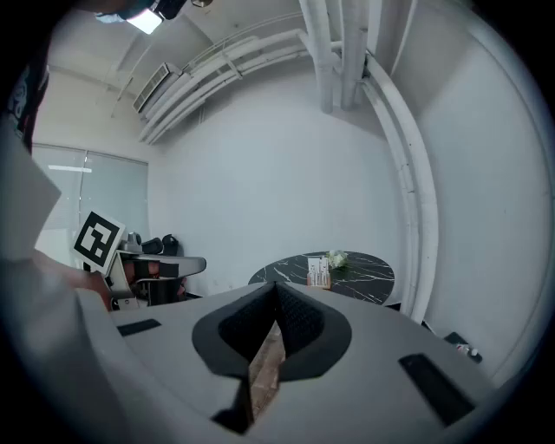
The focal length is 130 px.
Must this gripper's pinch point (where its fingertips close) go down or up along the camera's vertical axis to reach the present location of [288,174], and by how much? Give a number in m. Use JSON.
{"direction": "up", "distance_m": 0.459}

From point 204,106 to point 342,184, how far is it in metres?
2.316

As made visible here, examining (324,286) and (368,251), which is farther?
(368,251)

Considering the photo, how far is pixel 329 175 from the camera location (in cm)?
102.3

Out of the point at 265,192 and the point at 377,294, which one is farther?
the point at 265,192

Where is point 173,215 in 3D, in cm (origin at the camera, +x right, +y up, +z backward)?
(-161.8, 6.9, -173.6)

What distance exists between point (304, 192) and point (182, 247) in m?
1.868

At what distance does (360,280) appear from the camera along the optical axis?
499 millimetres

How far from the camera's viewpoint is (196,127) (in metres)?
1.552

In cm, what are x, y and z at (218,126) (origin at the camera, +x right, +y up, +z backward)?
(-77.0, 121.9, -140.4)

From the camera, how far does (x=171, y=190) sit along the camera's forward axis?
175.1cm

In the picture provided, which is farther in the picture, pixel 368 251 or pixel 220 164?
pixel 220 164

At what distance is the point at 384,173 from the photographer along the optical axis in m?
0.866

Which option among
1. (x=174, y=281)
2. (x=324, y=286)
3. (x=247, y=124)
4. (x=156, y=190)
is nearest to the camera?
(x=174, y=281)

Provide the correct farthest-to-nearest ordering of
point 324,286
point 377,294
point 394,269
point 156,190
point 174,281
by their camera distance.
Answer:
point 156,190, point 394,269, point 324,286, point 377,294, point 174,281

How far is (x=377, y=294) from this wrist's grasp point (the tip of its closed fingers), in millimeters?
512

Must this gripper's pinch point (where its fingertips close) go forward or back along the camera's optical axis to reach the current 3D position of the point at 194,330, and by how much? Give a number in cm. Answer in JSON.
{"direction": "back", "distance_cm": 6.4}

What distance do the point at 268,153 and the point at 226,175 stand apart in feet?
1.723

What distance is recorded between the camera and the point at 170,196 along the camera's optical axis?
176.6 centimetres

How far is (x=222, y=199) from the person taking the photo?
4.552ft

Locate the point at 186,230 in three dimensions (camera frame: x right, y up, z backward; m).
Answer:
(-1.273, -0.146, -1.627)

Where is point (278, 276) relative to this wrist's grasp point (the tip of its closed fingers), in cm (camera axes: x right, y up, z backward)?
(1.5, -27.6, -62.1)

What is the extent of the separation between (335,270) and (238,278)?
1.084m

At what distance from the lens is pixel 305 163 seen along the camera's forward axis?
42.64 inches

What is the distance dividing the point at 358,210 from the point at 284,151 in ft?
2.751

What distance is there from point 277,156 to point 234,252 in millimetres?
1079

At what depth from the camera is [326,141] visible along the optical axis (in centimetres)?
101.0
